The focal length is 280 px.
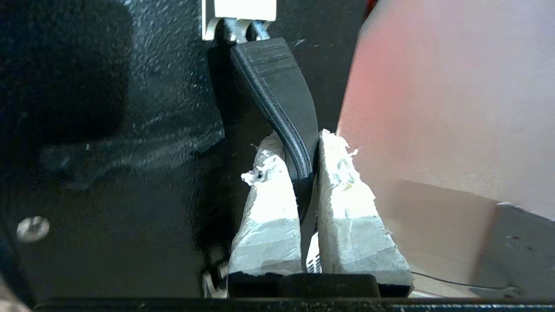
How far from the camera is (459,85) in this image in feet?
0.915

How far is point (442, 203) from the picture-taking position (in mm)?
359

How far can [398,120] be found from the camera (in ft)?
1.158

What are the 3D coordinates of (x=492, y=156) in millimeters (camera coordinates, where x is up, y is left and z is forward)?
(0, -222, 285)

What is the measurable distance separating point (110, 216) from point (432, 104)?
32.4 cm

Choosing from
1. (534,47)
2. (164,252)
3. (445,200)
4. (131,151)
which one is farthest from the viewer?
(445,200)

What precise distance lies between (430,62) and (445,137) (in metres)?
0.086

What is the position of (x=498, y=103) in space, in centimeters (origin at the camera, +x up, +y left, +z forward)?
(5.0, -20.7, 26.0)

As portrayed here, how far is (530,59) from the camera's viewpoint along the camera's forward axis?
0.228 m

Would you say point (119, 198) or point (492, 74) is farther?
point (492, 74)

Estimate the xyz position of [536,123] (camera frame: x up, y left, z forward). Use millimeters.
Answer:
(29, -229, 245)

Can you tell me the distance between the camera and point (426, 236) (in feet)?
1.329

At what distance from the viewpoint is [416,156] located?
0.357 metres

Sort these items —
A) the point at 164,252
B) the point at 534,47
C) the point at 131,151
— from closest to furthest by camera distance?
the point at 131,151 < the point at 164,252 < the point at 534,47

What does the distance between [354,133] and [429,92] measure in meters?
0.131

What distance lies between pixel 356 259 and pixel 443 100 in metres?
0.292

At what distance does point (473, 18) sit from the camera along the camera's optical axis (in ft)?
0.805

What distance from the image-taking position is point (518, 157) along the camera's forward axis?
0.878ft

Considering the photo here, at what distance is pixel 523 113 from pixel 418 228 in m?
0.219

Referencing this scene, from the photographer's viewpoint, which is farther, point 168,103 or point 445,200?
point 445,200

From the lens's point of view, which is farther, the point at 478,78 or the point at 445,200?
the point at 445,200

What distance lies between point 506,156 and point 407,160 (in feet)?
0.364

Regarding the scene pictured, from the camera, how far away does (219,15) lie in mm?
86
